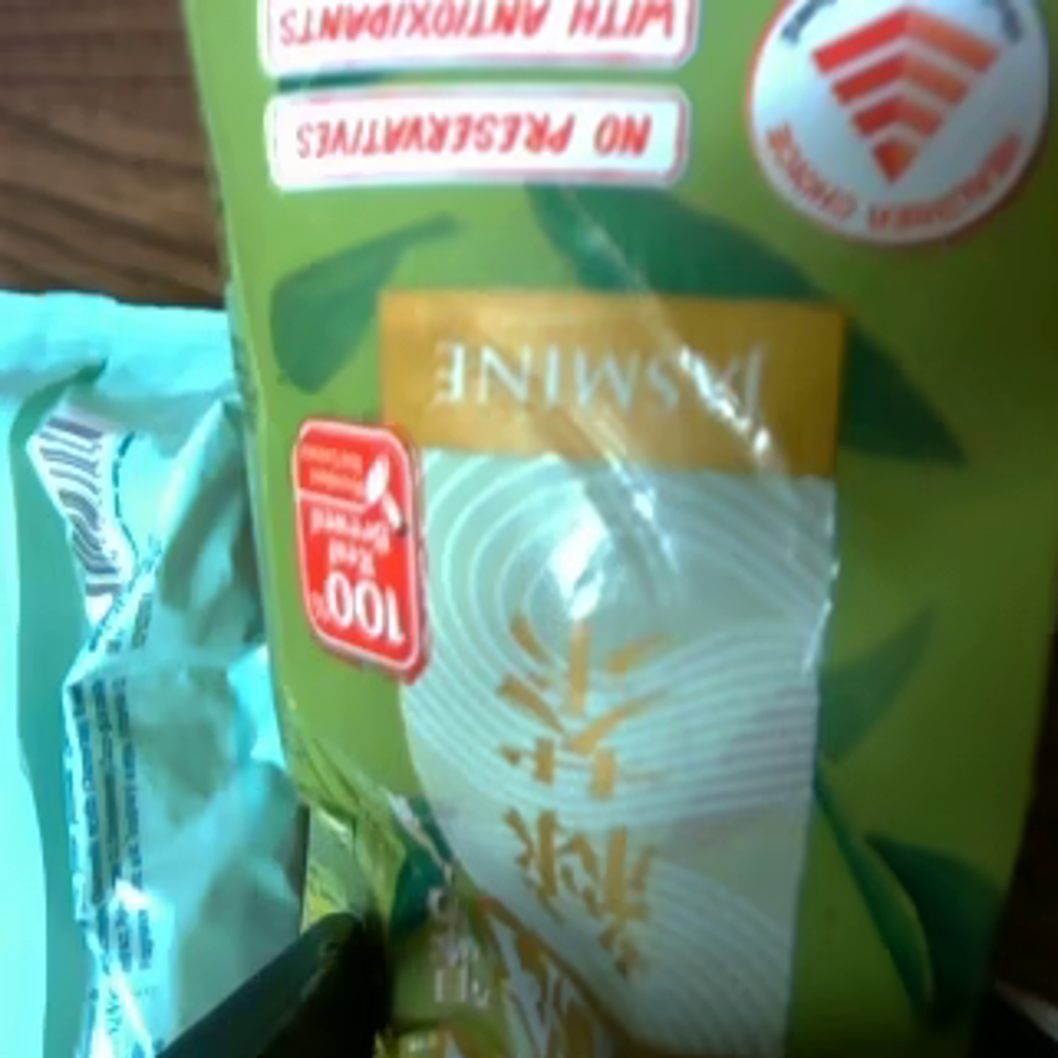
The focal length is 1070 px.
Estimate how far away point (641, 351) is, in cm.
6.3
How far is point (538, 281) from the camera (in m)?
0.06
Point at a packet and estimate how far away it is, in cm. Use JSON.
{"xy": [667, 248], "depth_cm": 6.1}
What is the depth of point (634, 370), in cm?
6.3
